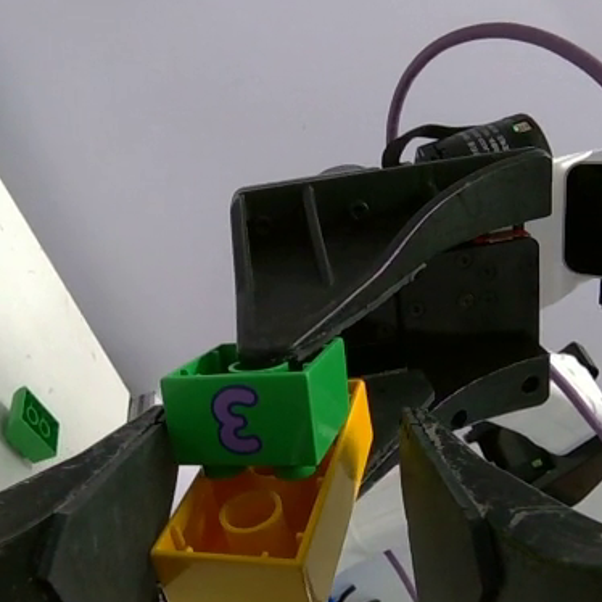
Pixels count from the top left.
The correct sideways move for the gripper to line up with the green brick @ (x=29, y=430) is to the left.
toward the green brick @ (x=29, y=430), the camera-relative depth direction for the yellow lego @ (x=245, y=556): farther
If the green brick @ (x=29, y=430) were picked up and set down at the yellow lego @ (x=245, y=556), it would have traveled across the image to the right.
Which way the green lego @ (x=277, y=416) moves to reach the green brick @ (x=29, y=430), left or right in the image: left.
